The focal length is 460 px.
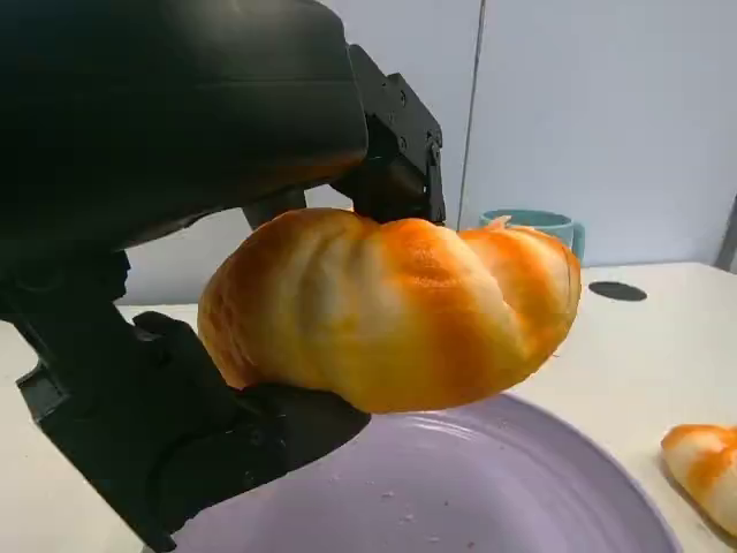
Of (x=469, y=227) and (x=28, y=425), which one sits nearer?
(x=28, y=425)

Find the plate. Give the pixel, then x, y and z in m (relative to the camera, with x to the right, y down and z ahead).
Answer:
(461, 490), at (0.045, 0.110, 0.233)

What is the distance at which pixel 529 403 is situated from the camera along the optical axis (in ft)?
0.888

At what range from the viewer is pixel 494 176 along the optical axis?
1.745ft

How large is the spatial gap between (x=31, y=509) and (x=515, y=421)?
0.257 m

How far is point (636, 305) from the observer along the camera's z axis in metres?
0.503

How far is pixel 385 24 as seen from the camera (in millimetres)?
430

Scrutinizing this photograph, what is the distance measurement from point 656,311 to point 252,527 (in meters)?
0.467

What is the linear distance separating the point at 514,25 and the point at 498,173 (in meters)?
0.154

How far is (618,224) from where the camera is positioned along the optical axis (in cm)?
61.8

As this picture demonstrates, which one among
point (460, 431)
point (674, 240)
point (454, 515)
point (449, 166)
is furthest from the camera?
point (674, 240)

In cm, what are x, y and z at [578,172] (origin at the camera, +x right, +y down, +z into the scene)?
(25.4, -13.3, 56.3)

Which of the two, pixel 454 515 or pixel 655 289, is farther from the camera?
pixel 655 289

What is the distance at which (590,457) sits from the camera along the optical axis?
0.236 m

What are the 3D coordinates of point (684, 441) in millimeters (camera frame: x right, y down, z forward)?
(164, 87, 237)

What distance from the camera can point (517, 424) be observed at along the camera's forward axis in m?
0.269

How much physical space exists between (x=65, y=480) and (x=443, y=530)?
19.6cm

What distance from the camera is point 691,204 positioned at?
0.642 m
